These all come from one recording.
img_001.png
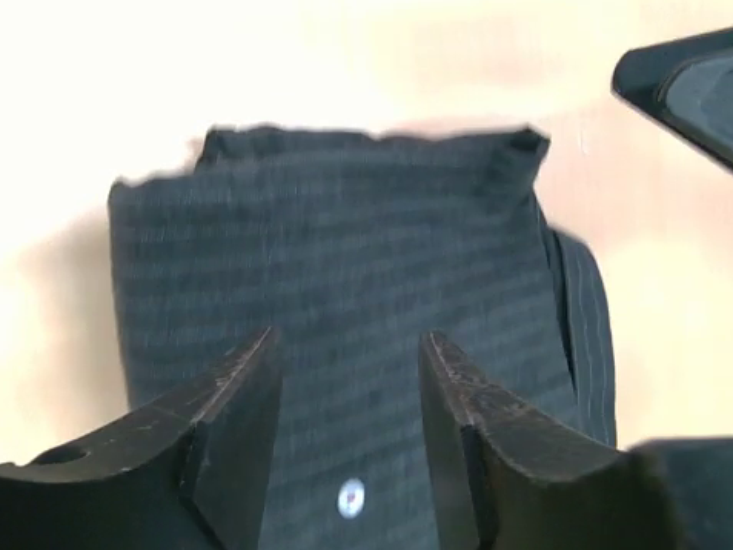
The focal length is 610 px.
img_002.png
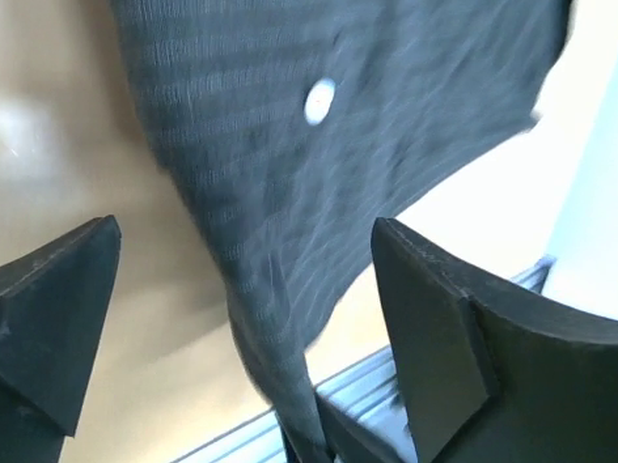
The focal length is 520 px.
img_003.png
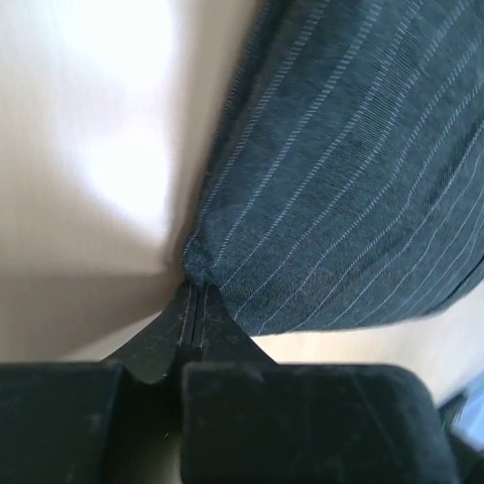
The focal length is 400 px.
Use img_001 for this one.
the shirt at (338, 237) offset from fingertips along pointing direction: 0.081 m
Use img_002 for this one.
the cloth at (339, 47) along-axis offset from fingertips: 0.108 m
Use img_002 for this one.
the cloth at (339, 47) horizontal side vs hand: right
